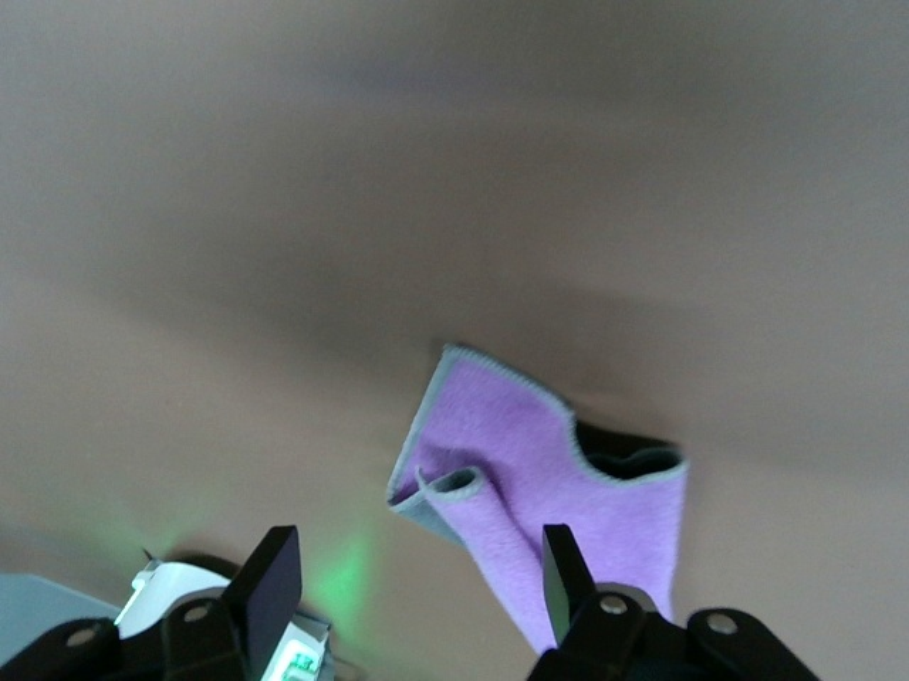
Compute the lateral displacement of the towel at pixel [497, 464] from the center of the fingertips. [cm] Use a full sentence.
The left/right gap between the gripper fingers and the towel measures 3.0 cm right.
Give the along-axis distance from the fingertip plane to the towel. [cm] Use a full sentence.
The approach-axis offset between the TCP and the towel is 9.3 cm.
